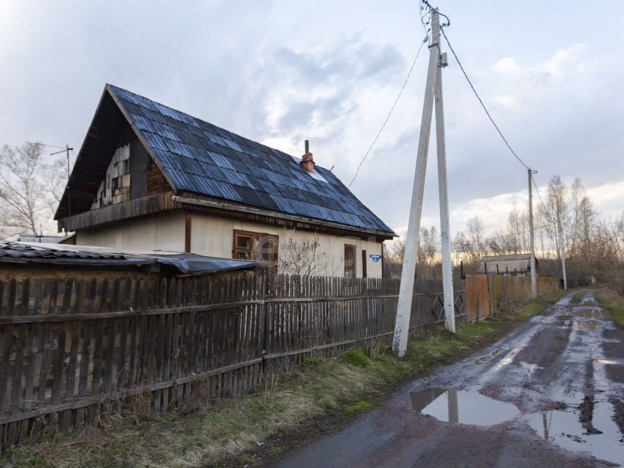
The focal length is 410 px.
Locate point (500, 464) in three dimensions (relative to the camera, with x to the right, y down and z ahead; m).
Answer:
(1.92, 2.35, 4.19)

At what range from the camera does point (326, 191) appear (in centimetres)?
1596

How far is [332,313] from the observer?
8.70 metres

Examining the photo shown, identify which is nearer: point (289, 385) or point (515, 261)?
point (289, 385)

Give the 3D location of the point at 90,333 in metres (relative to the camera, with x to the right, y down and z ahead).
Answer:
(-2.42, 1.09, 4.53)

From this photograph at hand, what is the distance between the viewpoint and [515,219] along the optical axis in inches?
3121

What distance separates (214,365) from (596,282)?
265 ft

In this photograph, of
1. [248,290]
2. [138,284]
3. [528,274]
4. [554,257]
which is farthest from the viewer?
[554,257]

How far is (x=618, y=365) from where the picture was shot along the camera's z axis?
9.08 metres

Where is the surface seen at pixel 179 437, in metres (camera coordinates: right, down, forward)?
(-1.46, 2.23, 4.55)

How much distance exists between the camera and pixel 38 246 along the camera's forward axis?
5.88 m

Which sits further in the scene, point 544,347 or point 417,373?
point 544,347

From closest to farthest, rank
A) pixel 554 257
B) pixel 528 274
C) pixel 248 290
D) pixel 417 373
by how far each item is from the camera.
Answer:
pixel 248 290 < pixel 417 373 < pixel 528 274 < pixel 554 257

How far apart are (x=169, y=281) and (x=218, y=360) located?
1.43 m

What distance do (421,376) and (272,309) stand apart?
356 centimetres

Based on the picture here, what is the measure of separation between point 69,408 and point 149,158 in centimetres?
768

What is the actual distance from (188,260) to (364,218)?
11.1 m

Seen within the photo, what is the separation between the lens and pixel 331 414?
600cm

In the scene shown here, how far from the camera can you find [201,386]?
564cm

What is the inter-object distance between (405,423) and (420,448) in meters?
0.90

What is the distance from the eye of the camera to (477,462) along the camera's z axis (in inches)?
167

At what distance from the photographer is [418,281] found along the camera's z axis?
513 inches

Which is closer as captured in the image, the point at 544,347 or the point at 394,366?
the point at 394,366
